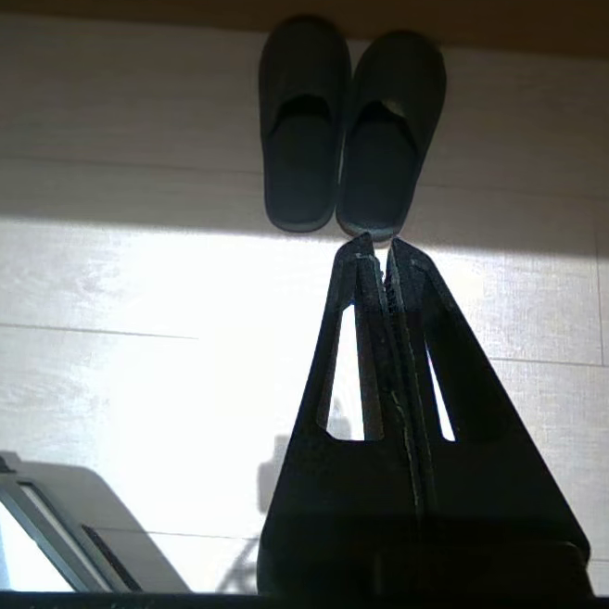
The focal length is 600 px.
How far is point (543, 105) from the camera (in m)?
0.728
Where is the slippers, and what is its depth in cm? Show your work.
Pixel: (355, 121)
Opposite edges: (261, 119), (432, 137)
Span in pixels = sqrt((432 - 261)**2 + (137 - 119)**2) = 172 px
Real span ~ 19.7 cm
Distance = focal length * real span / span in pixels = 600 * 19.7 / 172 = 68.7 cm
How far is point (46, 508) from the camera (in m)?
0.412
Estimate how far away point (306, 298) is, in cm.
65.8
